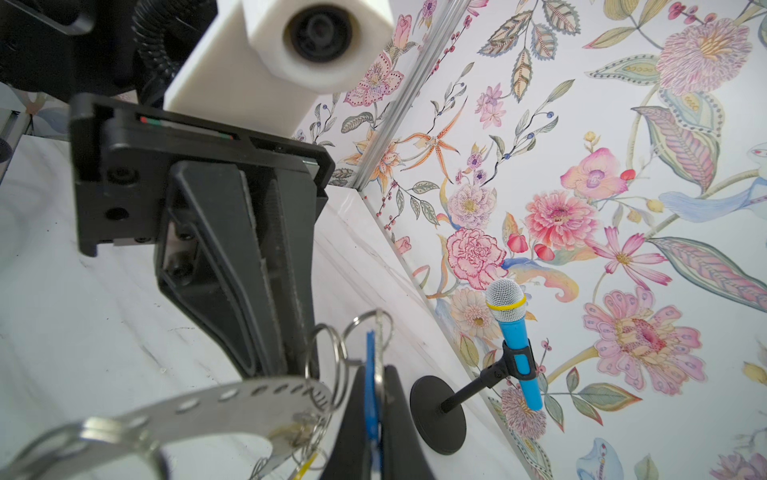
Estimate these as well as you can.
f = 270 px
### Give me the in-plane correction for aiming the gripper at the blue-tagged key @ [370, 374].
0 mm to the right, 16 mm up

